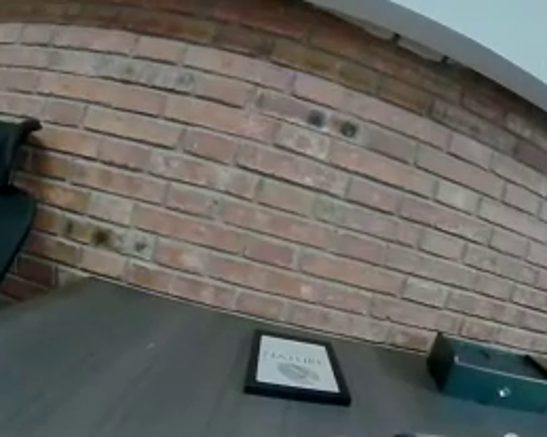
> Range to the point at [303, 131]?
around 0.676m
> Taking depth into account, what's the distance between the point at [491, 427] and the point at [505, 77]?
around 0.706m
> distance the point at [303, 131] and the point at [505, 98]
around 0.495m
